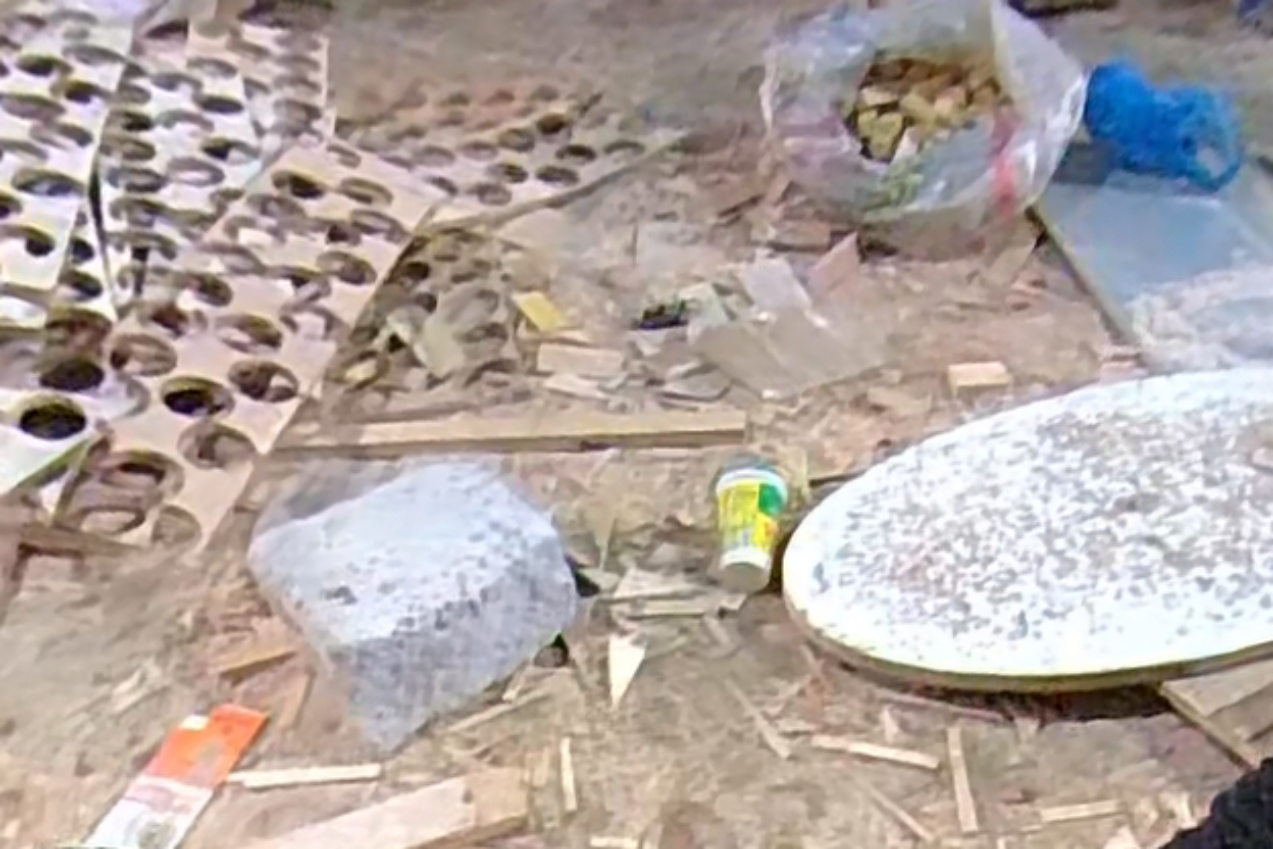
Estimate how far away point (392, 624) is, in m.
0.92
